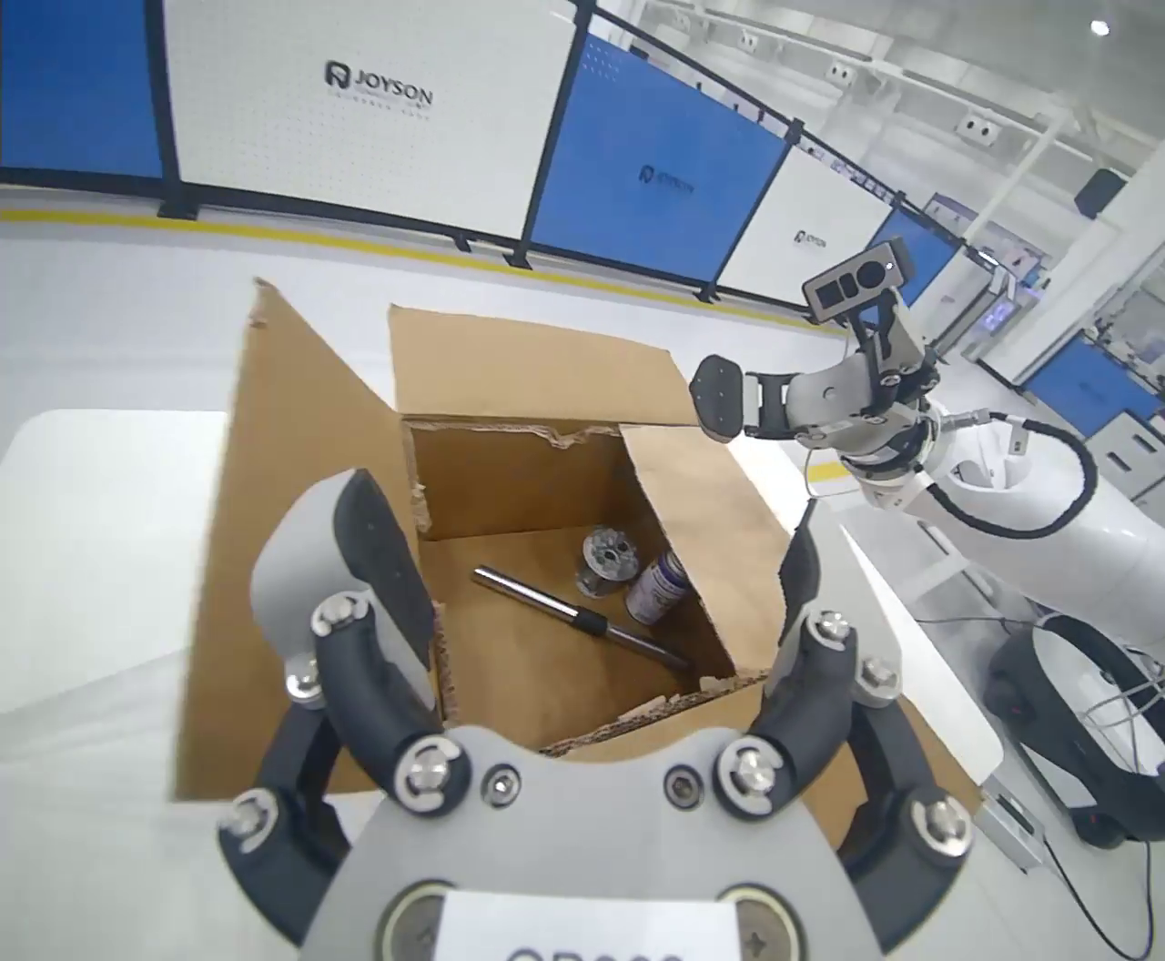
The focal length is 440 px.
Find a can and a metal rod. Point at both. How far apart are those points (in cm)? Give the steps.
Can: at (661, 585), depth ≈ 39.9 cm
Metal rod: at (584, 619), depth ≈ 41.5 cm
Offset in the image plane ≈ 7.9 cm
Depth offset = 41.5 - 39.9 = 1.6 cm
Total distance = sqrt(offset in the image plane^2 + depth offset^2) = sqrt(7.9^2 + 1.6^2) = 8.1 cm
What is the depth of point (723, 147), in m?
2.345
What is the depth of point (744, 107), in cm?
221.8
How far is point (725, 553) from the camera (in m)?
0.347
